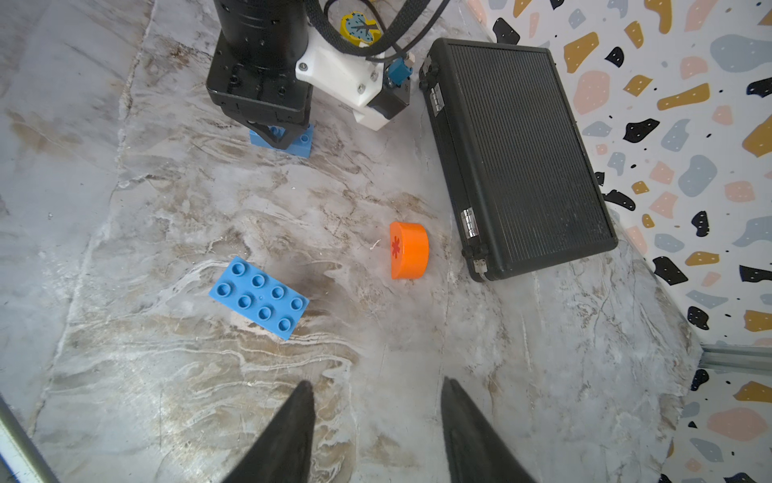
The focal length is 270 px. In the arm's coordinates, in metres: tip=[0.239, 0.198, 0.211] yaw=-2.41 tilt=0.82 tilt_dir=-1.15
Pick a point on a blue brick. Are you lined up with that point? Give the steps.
Blue brick: pixel (253, 294)
Spot straight below the gripper: (320, 354)
Offset right in the picture ≈ -0.060 m
Offset up in the picture ≈ 0.044 m
Picture right, in the arm's axes = (cos(yaw), sin(yaw)) = (cos(-2.41), sin(-2.41)) = (-0.744, -0.668)
Picture up, in the arm's axes = (-sin(yaw), cos(yaw)) = (0.668, -0.744)
Move = offset right × picture right + offset up × picture up = -0.060 × (-0.744, -0.668) + 0.044 × (0.668, -0.744) = (0.074, 0.007) m
Goal = tip + move = (0.239, 0.198) + (0.074, 0.007) = (0.313, 0.205) m
Length of the move = √(0.074² + 0.007²) = 0.074 m
Lined up (within 0.02 m)? 0.074 ≥ 0.02, so no
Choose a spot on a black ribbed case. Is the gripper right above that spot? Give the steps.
Black ribbed case: pixel (526, 198)
Spot straight below the gripper: (320, 354)
Offset right in the picture ≈ 0.230 m
Offset up in the picture ≈ 0.166 m
Picture right, in the arm's axes = (cos(yaw), sin(yaw)) = (cos(-2.41), sin(-2.41)) = (-0.744, -0.668)
Picture up, in the arm's axes = (-sin(yaw), cos(yaw)) = (0.668, -0.744)
Move = offset right × picture right + offset up × picture up = 0.230 × (-0.744, -0.668) + 0.166 × (0.668, -0.744) = (-0.060, -0.277) m
Goal = tip + move = (0.239, 0.198) + (-0.060, -0.277) = (0.179, -0.079) m
Length of the move = √((-0.060)² + (-0.277)²) = 0.283 m
Lined up (within 0.02 m)? 0.283 ≥ 0.02, so no
